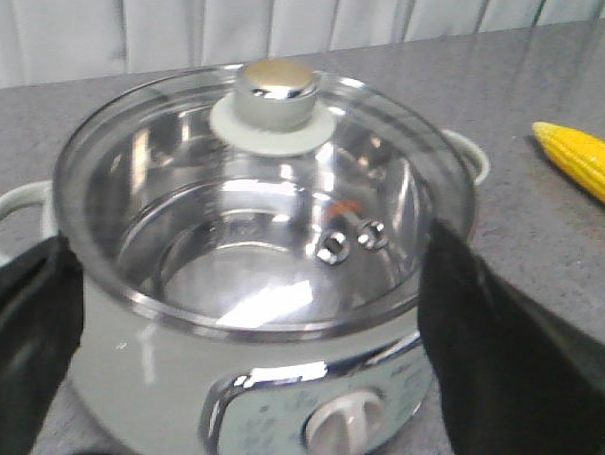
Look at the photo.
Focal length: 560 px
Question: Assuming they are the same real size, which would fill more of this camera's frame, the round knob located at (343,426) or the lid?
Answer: the round knob

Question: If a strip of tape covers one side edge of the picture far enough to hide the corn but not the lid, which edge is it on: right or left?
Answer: right

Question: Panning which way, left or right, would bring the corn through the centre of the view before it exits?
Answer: right

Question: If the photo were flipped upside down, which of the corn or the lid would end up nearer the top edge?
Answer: the lid

